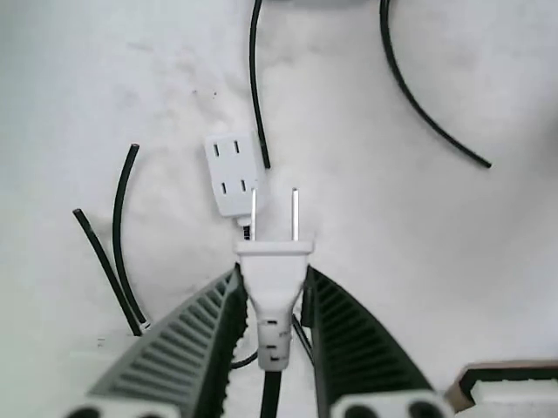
Query: I'm trying to figure out if point (350, 14) or point (466, 335) is closer to the camera. Which?
A. point (466, 335) B. point (350, 14)
Result: B
Query: Distance from camera to point (210, 336): does it exceed 4 cm?
A. No B. Yes
Result: B
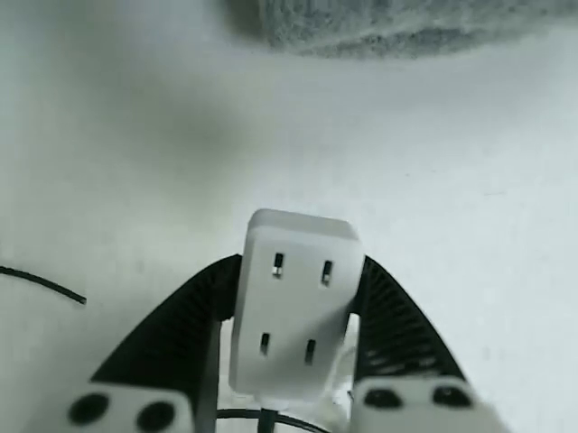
Query: Distance from camera to point (220, 68): does it exceed 50 cm?
A. No B. Yes
Result: A
